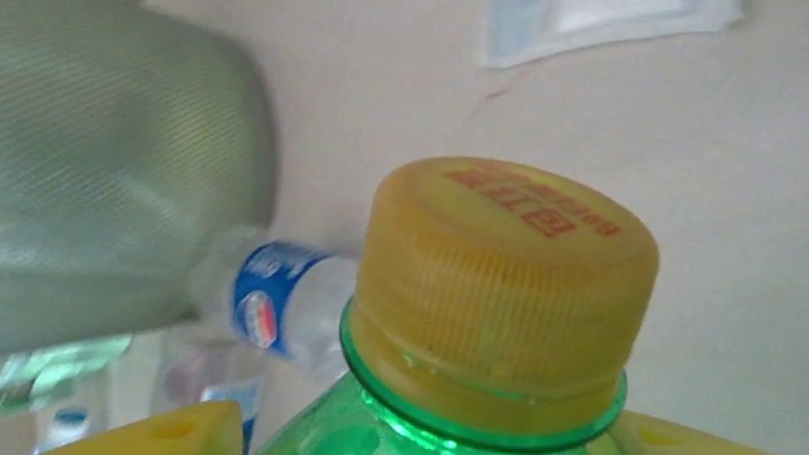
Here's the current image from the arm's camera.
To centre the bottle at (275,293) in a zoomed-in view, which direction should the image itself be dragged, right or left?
right

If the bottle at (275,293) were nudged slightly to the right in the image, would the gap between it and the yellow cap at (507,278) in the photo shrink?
yes

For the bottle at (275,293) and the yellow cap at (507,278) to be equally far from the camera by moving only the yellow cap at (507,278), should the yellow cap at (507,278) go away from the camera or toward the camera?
away from the camera

